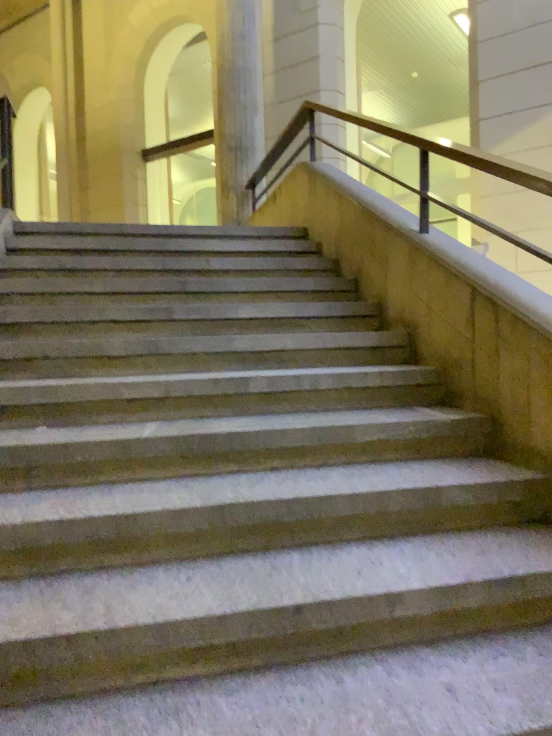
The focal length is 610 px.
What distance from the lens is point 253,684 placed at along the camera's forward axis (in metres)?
1.31

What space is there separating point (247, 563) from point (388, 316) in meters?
1.73

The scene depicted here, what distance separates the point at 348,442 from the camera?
214 centimetres

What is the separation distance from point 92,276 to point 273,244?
1277mm

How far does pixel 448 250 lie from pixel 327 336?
25.8 inches

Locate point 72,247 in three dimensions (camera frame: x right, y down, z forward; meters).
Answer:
(-1.20, -0.67, 3.61)

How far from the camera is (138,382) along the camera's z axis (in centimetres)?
232

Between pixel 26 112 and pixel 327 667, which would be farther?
pixel 26 112

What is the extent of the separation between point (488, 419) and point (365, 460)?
51cm

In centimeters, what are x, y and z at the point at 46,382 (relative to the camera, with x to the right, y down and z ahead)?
(-84, 8, 224)

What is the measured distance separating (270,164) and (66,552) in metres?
4.00

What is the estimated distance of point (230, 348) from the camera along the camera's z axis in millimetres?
2648

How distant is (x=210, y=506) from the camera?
5.46 feet

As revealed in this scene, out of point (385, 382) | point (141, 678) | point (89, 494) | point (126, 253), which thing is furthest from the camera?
point (126, 253)

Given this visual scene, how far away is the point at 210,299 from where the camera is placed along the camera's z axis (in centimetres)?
310

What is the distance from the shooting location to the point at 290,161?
474 centimetres

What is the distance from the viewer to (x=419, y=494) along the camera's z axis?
1.83 m

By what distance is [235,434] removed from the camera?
80.7 inches

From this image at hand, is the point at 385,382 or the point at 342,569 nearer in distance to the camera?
the point at 342,569

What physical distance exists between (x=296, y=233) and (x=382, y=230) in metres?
1.26

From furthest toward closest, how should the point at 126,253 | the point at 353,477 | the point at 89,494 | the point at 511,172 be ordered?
the point at 126,253
the point at 511,172
the point at 353,477
the point at 89,494

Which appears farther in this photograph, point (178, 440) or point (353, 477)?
point (178, 440)

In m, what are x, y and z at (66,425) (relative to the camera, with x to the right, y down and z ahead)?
(-0.70, 0.22, 2.05)
